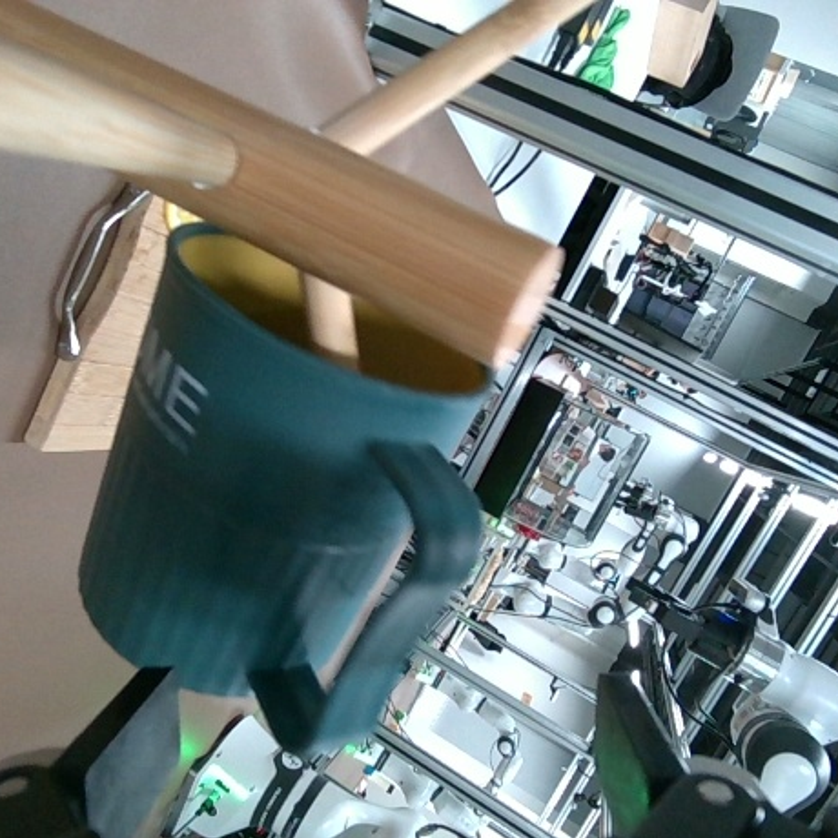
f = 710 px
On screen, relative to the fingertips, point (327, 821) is lower.
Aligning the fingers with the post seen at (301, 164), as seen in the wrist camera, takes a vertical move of 4.5 in up.
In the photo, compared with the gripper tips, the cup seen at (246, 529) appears higher.
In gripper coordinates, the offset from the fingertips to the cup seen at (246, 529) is 1.1 in to the left, 1.9 in up and 0.8 in back.
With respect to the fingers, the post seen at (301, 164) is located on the left.
